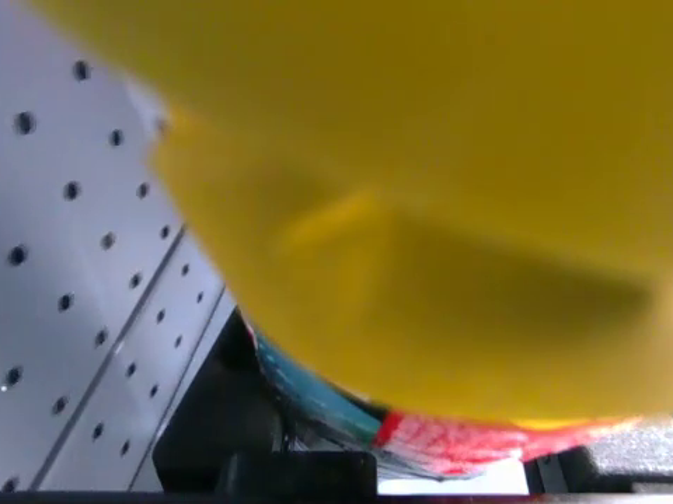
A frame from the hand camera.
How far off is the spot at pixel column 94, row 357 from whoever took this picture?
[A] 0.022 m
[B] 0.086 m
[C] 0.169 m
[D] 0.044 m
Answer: [C]
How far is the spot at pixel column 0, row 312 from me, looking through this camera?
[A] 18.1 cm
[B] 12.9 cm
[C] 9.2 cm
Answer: [B]
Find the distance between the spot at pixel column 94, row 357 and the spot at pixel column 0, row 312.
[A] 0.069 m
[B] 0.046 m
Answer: [B]
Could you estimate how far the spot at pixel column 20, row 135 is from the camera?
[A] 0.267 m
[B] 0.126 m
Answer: [B]
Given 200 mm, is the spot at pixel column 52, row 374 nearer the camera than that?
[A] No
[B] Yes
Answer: [B]
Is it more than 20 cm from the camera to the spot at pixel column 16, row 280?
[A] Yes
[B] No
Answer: [B]
